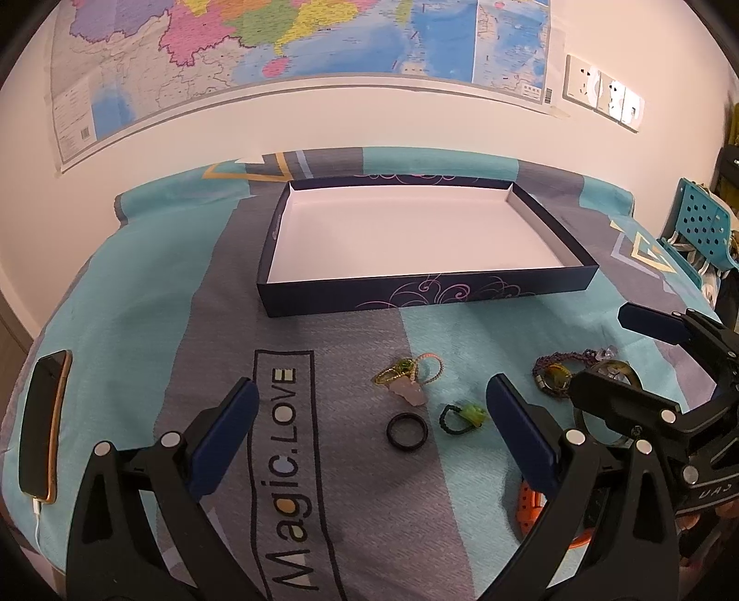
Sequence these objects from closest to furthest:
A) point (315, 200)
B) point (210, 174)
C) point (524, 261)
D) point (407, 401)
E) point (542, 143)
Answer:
point (407, 401) < point (524, 261) < point (315, 200) < point (210, 174) < point (542, 143)

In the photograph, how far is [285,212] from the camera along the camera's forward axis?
11.23 inches

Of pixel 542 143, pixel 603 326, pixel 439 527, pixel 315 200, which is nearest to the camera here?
pixel 439 527

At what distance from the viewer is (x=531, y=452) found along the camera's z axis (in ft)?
0.224

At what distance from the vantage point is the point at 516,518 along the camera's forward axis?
0.101 meters

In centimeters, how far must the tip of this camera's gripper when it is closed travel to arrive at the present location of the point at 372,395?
3.6

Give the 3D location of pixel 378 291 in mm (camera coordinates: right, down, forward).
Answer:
(4, -5, 192)

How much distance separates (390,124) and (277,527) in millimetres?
447

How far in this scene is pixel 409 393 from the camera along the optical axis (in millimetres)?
160

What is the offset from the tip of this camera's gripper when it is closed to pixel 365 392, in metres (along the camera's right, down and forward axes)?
(-0.003, 0.020, 0.030)

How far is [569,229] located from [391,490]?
0.367 meters

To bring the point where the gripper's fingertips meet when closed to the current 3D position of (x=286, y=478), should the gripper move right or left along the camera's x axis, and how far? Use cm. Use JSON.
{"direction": "left", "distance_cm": 4.3}

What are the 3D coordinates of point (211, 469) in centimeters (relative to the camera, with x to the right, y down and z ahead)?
(-4.7, 5.0, 6.3)

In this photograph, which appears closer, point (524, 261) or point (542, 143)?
point (524, 261)

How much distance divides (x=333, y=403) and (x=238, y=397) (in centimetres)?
7.3

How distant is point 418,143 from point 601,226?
318 millimetres

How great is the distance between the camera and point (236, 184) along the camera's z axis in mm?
362

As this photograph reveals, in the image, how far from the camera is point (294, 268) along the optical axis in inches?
9.24

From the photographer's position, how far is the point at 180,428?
0.426ft

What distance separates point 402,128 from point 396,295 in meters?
0.293

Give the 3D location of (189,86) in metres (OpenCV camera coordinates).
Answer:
(-0.264, -0.306, 0.259)

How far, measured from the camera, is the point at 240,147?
1.133 ft

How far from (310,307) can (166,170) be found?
391 millimetres

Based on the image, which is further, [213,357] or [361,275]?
[361,275]

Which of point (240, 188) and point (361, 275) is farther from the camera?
point (240, 188)

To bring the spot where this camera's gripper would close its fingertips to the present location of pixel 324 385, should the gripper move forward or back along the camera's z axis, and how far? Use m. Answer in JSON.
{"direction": "forward", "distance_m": 0.032}

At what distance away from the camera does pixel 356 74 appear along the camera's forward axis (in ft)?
0.971
